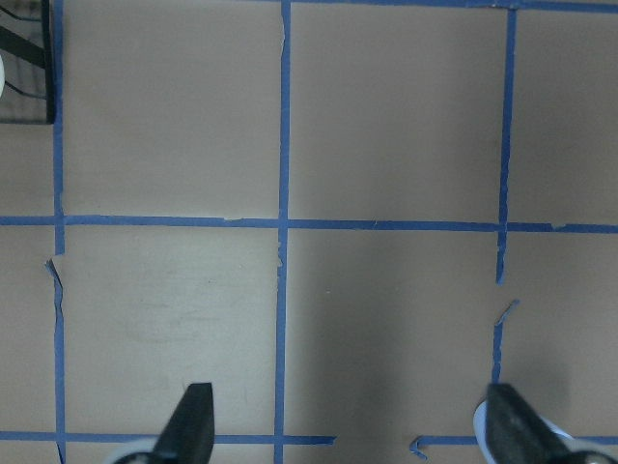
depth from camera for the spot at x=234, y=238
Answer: about 0.484 meters
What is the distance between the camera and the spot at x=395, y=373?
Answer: about 0.495 meters
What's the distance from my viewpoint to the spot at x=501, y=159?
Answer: about 0.487 meters
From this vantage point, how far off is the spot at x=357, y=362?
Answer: about 0.494 meters
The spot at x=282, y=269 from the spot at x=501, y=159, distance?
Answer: about 0.267 meters
